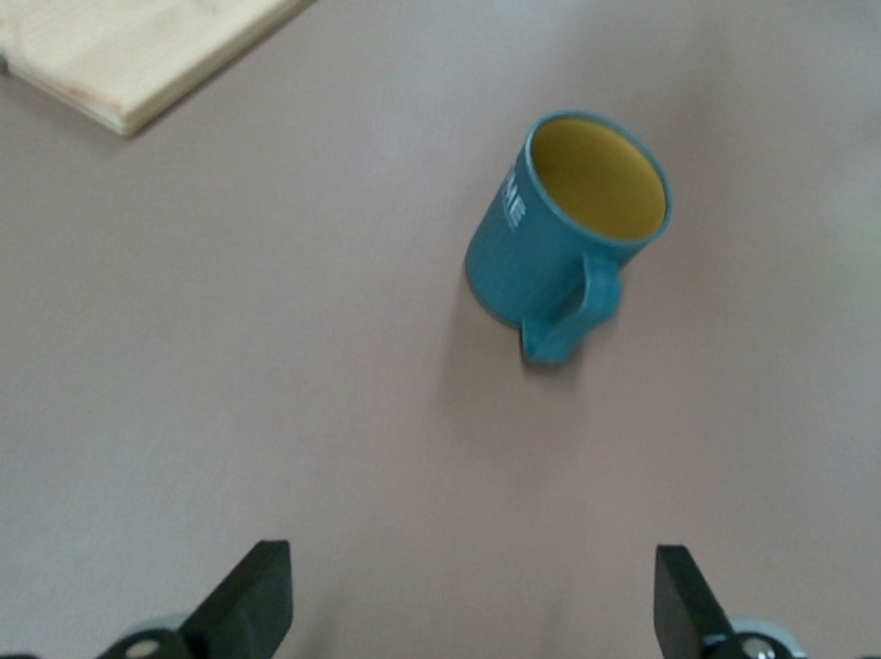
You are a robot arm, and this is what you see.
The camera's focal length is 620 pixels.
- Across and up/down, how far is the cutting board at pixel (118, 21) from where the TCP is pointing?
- Left: 200 mm, up: 207 mm
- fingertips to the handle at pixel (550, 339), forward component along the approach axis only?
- About 158 mm
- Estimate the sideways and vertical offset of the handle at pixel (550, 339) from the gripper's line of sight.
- Right: 28 mm, up: 39 mm
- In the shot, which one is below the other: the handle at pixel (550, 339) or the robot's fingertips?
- The robot's fingertips
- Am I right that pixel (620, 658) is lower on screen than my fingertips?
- Yes
